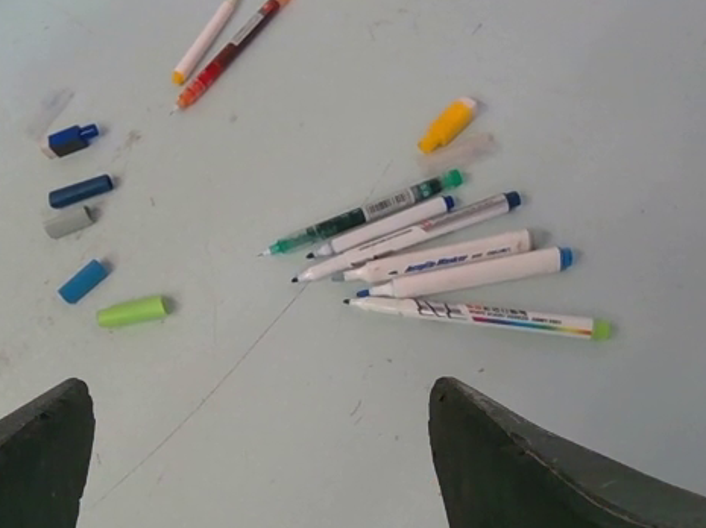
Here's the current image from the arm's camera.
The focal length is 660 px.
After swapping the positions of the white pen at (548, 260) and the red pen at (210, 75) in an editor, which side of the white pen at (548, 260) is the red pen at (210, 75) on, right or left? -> right
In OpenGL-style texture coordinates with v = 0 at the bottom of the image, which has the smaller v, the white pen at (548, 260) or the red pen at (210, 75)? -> the white pen
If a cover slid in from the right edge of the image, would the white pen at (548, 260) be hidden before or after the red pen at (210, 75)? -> before
